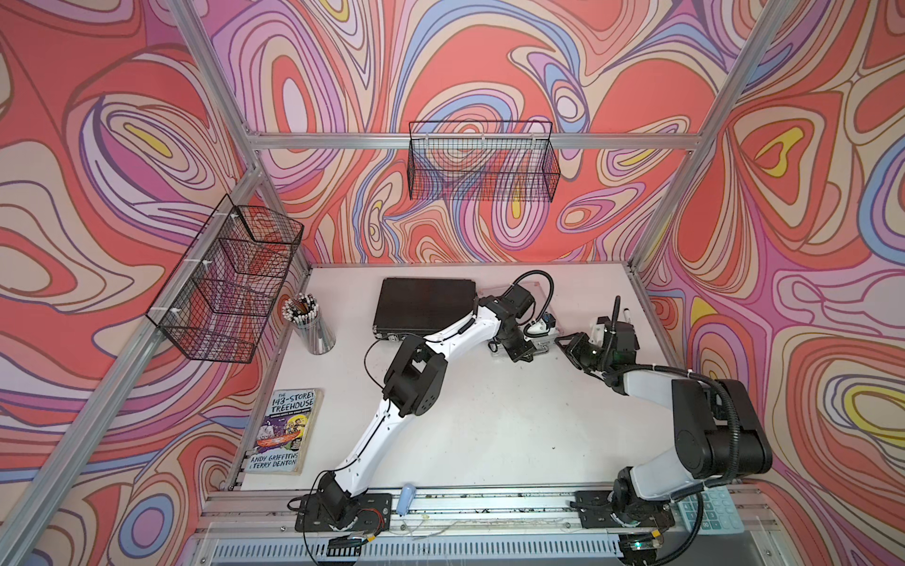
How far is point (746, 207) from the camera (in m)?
0.789
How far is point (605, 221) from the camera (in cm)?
113.8
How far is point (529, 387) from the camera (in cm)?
93.3
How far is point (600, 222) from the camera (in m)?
1.142
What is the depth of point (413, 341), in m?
0.619
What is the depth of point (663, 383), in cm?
57.4
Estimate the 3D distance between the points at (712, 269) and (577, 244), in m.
0.414
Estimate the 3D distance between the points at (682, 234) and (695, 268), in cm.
14.1
